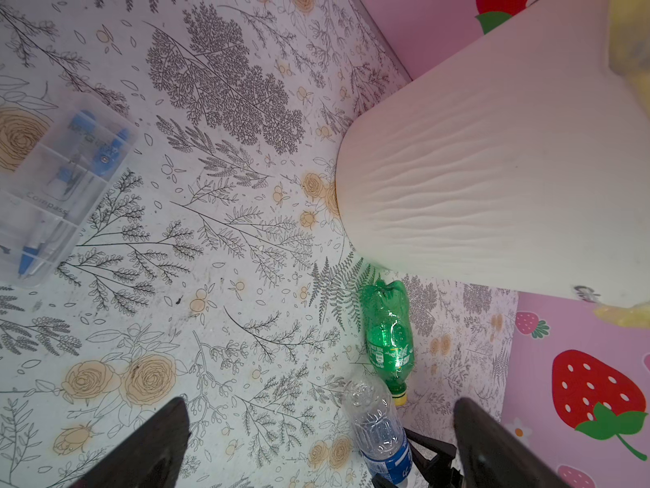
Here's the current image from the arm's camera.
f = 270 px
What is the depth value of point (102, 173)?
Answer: Around 19.5cm.
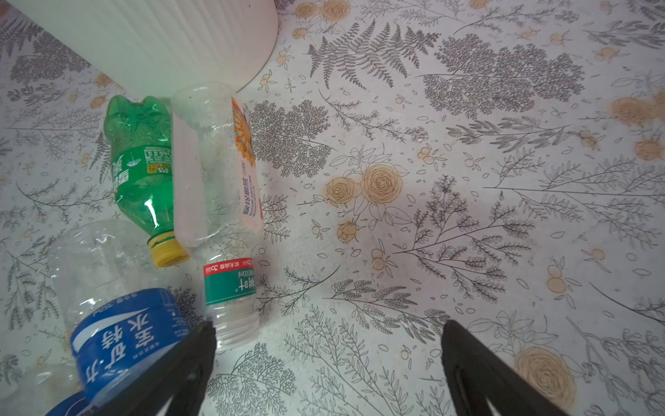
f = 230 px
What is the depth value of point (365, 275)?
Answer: Around 20.5cm.
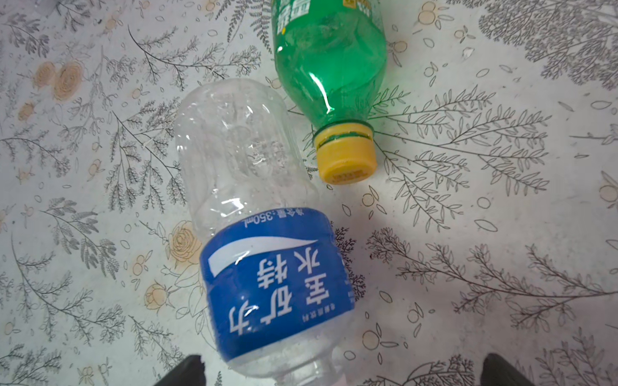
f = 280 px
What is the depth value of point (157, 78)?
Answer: Around 26.3cm.
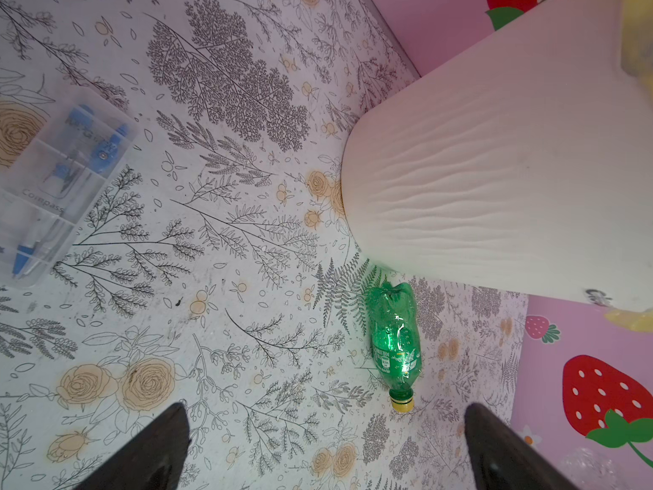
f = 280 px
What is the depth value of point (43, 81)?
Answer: Around 19.4cm.
